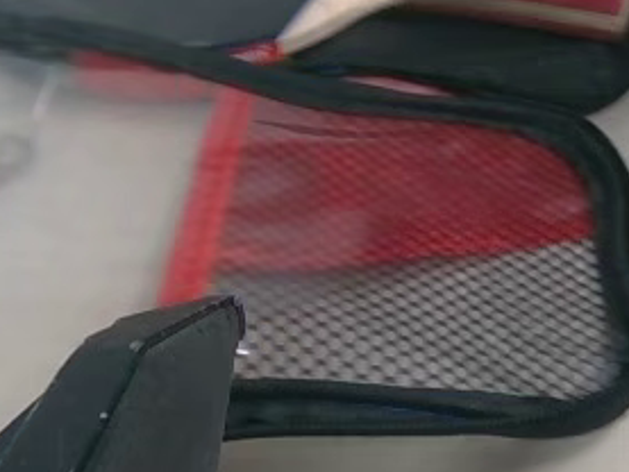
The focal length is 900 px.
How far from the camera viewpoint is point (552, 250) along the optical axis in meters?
0.240

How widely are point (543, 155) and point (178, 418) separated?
0.652ft

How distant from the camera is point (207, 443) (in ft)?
0.310

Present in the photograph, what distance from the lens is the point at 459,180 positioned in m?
0.262

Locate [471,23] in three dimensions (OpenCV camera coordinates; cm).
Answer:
(5.6, -7.6, 32.0)

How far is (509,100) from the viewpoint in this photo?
0.284 m

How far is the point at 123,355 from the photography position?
0.257ft

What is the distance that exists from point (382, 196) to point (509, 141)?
0.044 m

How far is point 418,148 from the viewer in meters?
0.273

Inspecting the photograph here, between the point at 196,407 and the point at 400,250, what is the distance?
0.520 ft

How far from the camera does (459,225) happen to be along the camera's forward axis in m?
0.250

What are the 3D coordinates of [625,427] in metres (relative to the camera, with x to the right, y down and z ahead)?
(0.073, 0.045, 0.204)

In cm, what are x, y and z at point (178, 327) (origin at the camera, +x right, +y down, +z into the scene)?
(-1.3, 0.9, 8.9)

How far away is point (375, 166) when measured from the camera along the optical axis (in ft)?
0.879

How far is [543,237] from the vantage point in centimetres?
24.3
